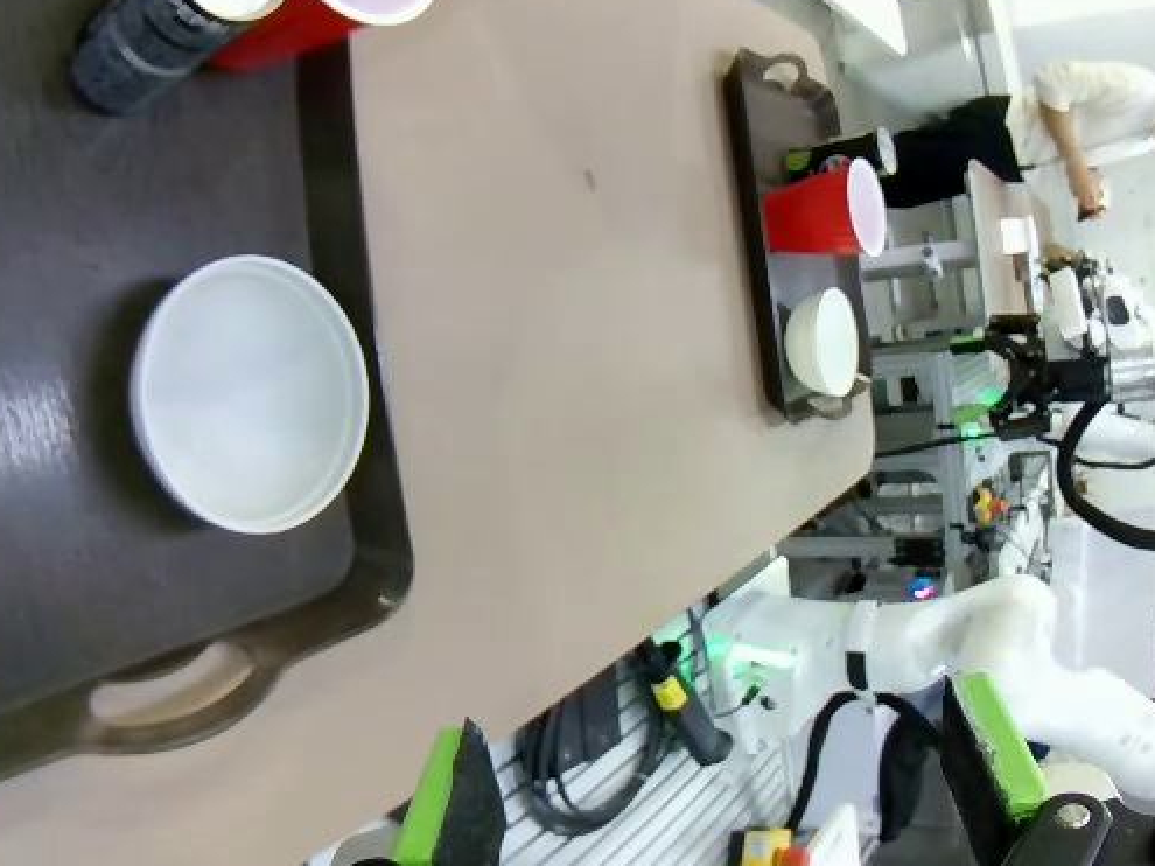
depth reading for the red plastic cup at (824, 215): 807 mm
estimated width of the red plastic cup at (824, 215): 79 mm
Distance (the white bowl at (248, 393), the tray at (78, 584)): 119 mm
nearer of the white bowl at (248, 393) and the tray at (78, 584): the tray
